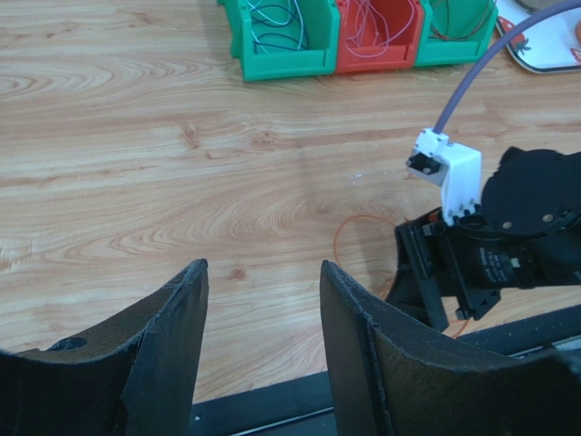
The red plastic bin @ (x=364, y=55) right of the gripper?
yes
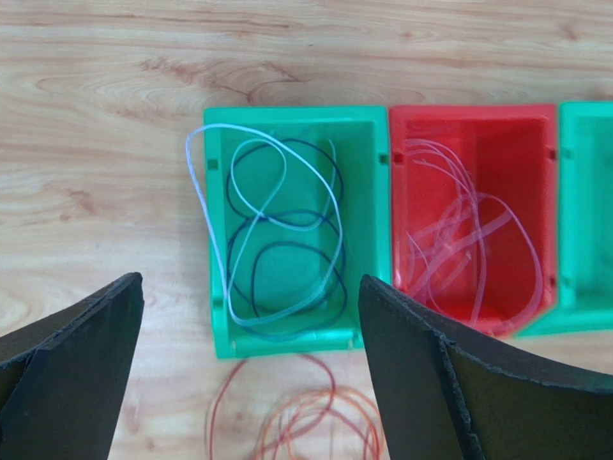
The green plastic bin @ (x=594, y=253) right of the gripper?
yes
